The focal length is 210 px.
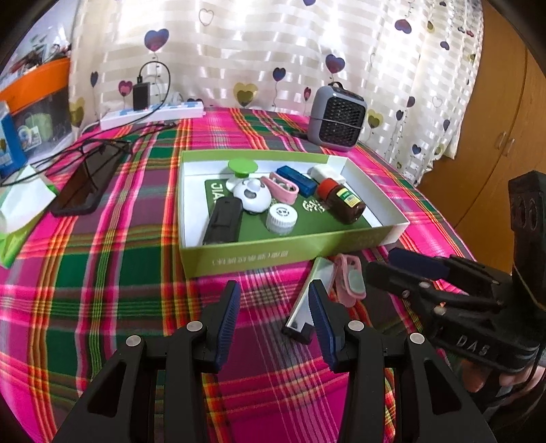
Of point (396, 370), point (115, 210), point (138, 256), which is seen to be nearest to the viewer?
point (396, 370)

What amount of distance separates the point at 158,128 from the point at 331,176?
34.2 cm

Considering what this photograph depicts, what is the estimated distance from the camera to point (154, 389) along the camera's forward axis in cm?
5.4

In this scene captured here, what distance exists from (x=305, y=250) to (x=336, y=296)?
4.8cm

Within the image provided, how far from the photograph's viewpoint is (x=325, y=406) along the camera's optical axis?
3.94 inches

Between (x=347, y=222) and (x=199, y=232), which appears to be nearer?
(x=199, y=232)

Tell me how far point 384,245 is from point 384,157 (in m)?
0.701

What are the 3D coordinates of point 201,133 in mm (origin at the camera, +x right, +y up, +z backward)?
(-130, 182, -342)

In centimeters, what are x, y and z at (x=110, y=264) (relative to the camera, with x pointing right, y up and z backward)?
(-13.6, -2.8, -13.6)

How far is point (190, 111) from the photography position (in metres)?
0.388

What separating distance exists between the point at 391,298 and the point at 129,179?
12.79 inches

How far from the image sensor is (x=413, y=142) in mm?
744

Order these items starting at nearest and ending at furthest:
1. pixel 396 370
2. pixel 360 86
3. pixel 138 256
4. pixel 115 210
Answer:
1. pixel 396 370
2. pixel 138 256
3. pixel 115 210
4. pixel 360 86

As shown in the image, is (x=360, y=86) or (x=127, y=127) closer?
(x=127, y=127)

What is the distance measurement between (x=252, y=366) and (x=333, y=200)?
0.185 metres

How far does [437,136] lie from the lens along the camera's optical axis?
655mm

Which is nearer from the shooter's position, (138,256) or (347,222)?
(138,256)

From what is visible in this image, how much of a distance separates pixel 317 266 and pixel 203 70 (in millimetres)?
539

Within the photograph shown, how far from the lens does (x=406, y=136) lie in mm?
753

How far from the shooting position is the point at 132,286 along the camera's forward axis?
131 mm

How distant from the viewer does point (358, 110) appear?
34.0 centimetres

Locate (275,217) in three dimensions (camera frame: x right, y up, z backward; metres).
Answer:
(0.002, 0.012, -0.186)

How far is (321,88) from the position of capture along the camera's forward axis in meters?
0.323
